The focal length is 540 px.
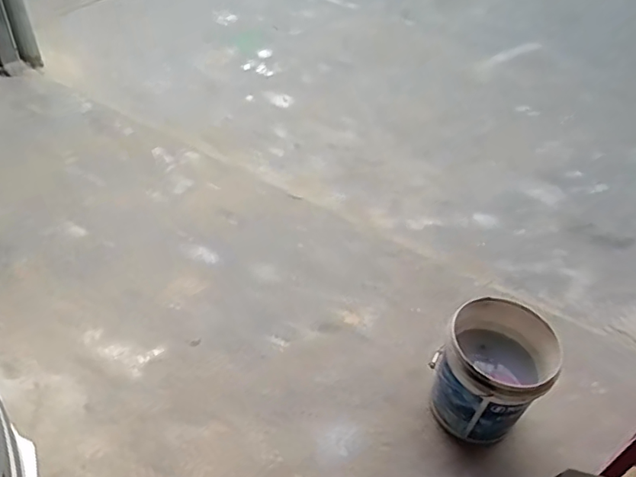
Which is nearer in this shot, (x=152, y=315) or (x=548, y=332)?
(x=548, y=332)

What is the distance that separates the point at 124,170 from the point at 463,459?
1.58m

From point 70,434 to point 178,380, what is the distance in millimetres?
317

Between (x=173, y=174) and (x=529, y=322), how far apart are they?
1.45 metres

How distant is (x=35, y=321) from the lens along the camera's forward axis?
1.78m

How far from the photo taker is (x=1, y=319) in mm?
1753

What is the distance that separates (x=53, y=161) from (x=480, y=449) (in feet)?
6.50

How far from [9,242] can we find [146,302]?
1.732 ft

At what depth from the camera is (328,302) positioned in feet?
6.16

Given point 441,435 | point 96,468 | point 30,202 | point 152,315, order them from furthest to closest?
point 30,202 > point 152,315 > point 441,435 > point 96,468

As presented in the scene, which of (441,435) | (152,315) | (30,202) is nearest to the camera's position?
(441,435)

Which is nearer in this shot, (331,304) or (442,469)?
(442,469)

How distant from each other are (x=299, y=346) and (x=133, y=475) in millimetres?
618

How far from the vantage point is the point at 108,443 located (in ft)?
4.87

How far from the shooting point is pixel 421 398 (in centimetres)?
165.0

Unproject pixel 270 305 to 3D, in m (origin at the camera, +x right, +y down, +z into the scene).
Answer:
(-0.166, 0.233, 1.885)

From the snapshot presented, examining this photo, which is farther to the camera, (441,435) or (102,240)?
(102,240)

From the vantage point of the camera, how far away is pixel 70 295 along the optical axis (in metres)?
1.87

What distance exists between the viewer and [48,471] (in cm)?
142.3

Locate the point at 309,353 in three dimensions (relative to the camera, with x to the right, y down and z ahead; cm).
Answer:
(-2.8, 37.4, 175.1)

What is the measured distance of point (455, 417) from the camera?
5.037ft

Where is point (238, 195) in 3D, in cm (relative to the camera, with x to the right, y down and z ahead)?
(-31.1, -16.8, 211.0)

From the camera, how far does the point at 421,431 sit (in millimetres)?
1587
